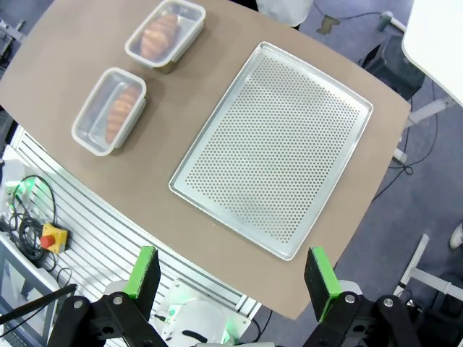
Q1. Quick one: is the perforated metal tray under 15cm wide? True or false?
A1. false

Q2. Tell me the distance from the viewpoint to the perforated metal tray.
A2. About 55cm.

